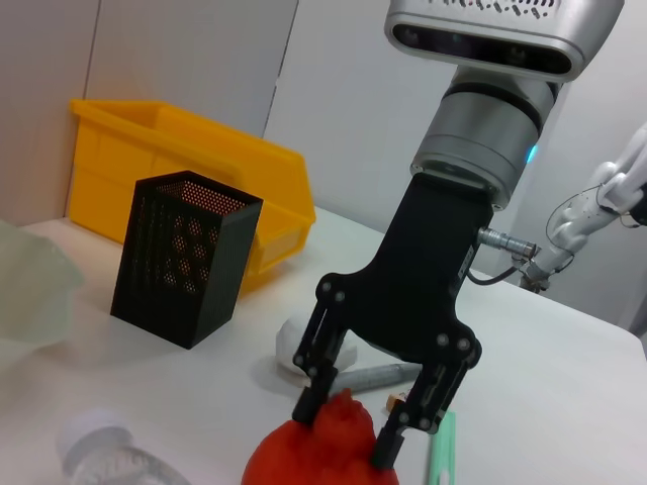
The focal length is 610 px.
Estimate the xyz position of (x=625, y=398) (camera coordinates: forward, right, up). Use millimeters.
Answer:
(619, 307, -154)

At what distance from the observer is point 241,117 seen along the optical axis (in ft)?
2.94

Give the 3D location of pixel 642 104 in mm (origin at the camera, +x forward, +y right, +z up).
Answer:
(2242, 1174, 506)

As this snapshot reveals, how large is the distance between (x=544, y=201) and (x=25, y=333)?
91.39 inches

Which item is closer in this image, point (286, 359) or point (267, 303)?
point (286, 359)

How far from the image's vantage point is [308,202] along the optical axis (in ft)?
2.17

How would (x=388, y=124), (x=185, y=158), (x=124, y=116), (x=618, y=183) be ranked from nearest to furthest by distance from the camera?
1. (x=185, y=158)
2. (x=124, y=116)
3. (x=388, y=124)
4. (x=618, y=183)

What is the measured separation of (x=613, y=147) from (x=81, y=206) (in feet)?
7.16

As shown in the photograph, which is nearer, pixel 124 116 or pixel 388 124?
pixel 124 116

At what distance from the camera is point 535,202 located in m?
2.45

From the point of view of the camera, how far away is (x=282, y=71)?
3.105 ft

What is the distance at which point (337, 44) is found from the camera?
3.002 feet

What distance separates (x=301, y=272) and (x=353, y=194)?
0.30 meters

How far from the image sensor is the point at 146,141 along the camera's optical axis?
1.835ft

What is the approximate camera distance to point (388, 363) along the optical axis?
1.783 ft

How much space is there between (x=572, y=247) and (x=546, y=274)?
14.2cm

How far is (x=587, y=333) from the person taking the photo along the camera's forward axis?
0.77 meters

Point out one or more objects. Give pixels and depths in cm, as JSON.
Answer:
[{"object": "tall square black pen holder", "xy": [185, 258], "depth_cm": 44.9}, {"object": "big yellow bin", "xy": [111, 162], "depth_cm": 58.4}]
